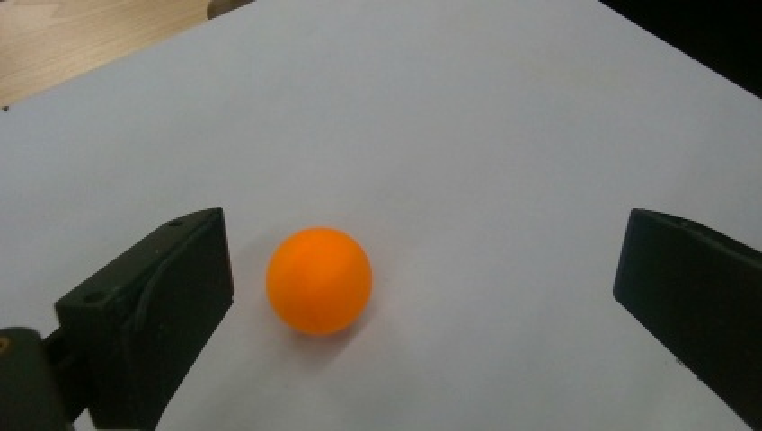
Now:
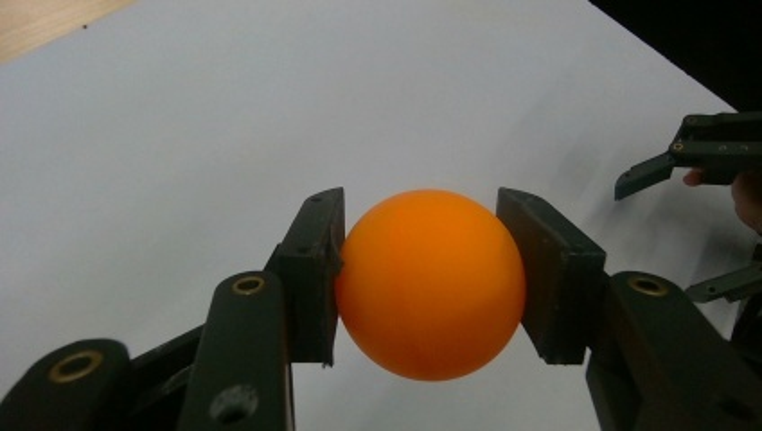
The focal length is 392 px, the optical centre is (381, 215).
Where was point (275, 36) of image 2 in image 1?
[283, 115]
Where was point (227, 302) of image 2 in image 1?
on the gripper
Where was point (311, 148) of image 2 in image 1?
hidden
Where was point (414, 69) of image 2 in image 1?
[479, 155]
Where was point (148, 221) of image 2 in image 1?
out of view
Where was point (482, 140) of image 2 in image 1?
[587, 263]
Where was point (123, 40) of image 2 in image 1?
[57, 126]
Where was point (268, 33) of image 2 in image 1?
[273, 110]
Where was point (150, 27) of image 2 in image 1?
[102, 106]
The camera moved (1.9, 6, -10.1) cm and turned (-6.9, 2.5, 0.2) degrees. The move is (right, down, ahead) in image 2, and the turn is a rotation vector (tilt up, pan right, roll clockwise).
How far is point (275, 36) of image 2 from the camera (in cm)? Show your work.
In image 1: (283, 115)
Lens distortion: small
With the camera's turn undone = (283, 115) rotated by (6.9, -2.5, -0.2) degrees = (260, 62)
Disparity in y = 62 - 36 = 26 px
Pixels from centre = 62 - 215 = -153 px
Depth = (focal length * move down - pixels from centre * move ahead) / disparity = (392 * 6 - (-153) * (-10.1)) / 26 = (2352 - 1545.3) / 26 = 806.7 / 26 = 31.0 cm
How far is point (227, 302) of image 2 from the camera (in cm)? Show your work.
In image 1: it moves with the camera, so can't triangulate
Estimated depth ~ 6.8 cm
